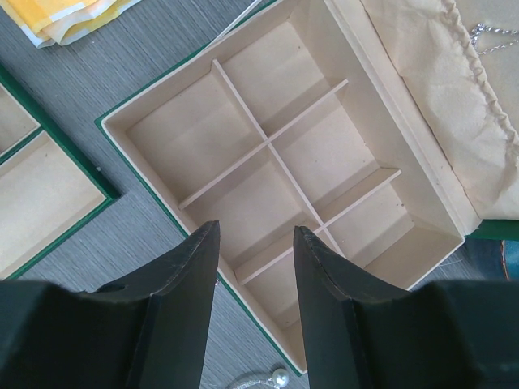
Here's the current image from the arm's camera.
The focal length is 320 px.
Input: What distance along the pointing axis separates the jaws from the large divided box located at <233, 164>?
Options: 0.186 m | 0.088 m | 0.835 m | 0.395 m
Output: 0.088 m
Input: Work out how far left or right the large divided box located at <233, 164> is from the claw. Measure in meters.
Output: left by 0.018 m
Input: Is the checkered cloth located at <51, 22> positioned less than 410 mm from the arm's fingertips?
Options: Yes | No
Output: Yes
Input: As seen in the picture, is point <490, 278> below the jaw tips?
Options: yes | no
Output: yes
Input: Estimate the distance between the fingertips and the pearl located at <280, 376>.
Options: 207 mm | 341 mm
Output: 207 mm
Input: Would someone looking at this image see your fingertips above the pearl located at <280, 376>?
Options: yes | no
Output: yes
